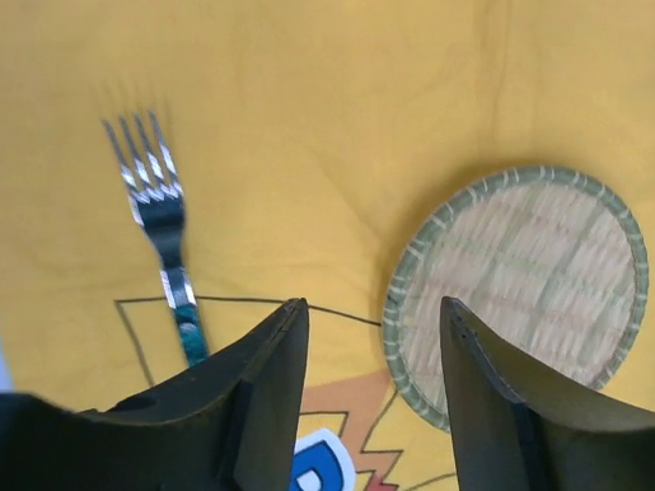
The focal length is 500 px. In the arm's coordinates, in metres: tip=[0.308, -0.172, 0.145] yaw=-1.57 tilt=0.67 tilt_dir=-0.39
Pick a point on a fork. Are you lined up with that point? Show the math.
Fork: pixel (159, 214)
Spot straight below the gripper: (306, 223)
Offset right in the image ≈ -0.074 m
Offset up in the image ≈ 0.010 m
Image right, in the arm's axes = (cos(yaw), sin(yaw)) = (cos(-1.57), sin(-1.57)) = (0.001, -1.000)
Image up, in the arm's axes = (-sin(yaw), cos(yaw)) = (1.000, 0.001)
Move = offset right × image right + offset up × image up = -0.074 × (0.001, -1.000) + 0.010 × (1.000, 0.001) = (0.010, 0.074) m
Goal = tip + move = (0.308, -0.172) + (0.010, 0.074) = (0.318, -0.098) m
Length of the move = √(0.010² + 0.074²) = 0.075 m
Lined up (within 0.02 m)? 0.075 ≥ 0.02, so no
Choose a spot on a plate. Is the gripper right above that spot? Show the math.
Plate: pixel (515, 291)
Spot straight below the gripper: (306, 223)
Offset right in the image ≈ 0.129 m
Offset up in the image ≈ -0.052 m
Image right, in the arm's axes = (cos(yaw), sin(yaw)) = (cos(-1.57), sin(-1.57)) = (0.001, -1.000)
Image up, in the arm's axes = (-sin(yaw), cos(yaw)) = (1.000, 0.001)
Move = offset right × image right + offset up × image up = 0.129 × (0.001, -1.000) + (-0.052) × (1.000, 0.001) = (-0.052, -0.129) m
Goal = tip + move = (0.308, -0.172) + (-0.052, -0.129) = (0.256, -0.301) m
Length of the move = √((-0.052)² + (-0.129)²) = 0.139 m
Lined up (within 0.02 m)? 0.139 ≥ 0.02, so no
